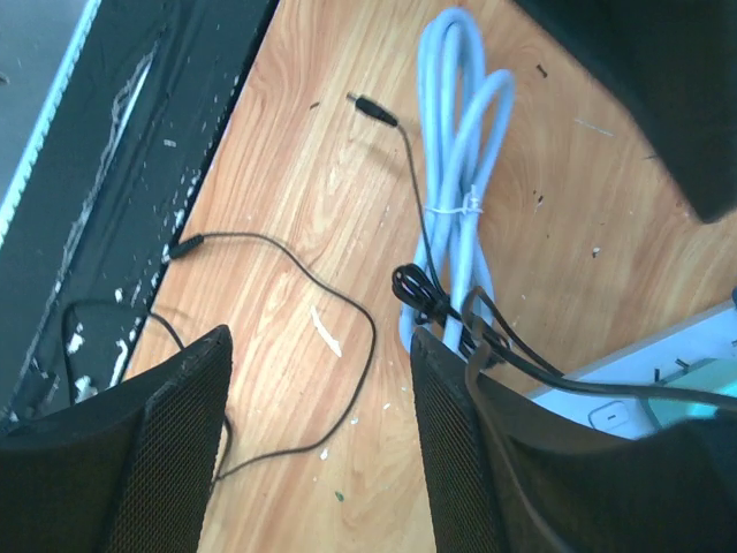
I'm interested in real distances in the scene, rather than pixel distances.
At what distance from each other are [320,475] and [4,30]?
0.379 m

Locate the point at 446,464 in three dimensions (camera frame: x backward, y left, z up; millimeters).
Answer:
(-96, -15, -36)

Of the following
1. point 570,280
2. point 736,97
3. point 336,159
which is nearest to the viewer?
point 736,97

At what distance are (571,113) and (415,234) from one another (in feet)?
0.375

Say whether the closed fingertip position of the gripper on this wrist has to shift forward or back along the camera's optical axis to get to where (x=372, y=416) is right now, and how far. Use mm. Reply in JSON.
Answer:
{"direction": "forward", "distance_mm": 141}

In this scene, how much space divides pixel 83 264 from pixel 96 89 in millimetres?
120

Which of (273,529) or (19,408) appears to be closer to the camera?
(273,529)

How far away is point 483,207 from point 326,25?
0.154m

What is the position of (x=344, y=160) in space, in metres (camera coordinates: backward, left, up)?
(-0.306, 0.015, 0.072)

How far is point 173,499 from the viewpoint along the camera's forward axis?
0.095 meters

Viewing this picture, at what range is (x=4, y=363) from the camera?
31.5cm

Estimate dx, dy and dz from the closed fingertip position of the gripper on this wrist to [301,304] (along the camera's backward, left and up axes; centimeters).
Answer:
(-15.2, 2.7, 0.2)

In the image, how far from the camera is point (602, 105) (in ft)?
0.957

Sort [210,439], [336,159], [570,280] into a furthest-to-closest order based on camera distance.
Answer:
[336,159] > [570,280] > [210,439]

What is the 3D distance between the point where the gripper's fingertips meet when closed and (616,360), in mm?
175

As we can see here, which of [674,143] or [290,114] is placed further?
[290,114]

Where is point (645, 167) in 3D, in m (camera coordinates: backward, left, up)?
(-0.286, -0.155, 0.061)

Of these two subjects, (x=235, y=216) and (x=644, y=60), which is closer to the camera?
(x=644, y=60)

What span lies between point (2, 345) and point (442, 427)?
0.340 metres

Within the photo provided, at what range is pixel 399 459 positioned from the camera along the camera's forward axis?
286 millimetres

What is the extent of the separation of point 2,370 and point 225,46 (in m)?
0.262

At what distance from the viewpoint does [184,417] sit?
0.101 metres

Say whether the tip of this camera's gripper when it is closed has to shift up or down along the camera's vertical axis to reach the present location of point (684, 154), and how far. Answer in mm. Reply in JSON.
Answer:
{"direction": "up", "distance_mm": 41}

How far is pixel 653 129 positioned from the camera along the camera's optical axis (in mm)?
98

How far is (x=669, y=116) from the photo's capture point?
9.3 cm

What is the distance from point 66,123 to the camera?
325mm

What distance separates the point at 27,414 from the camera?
31.2 centimetres
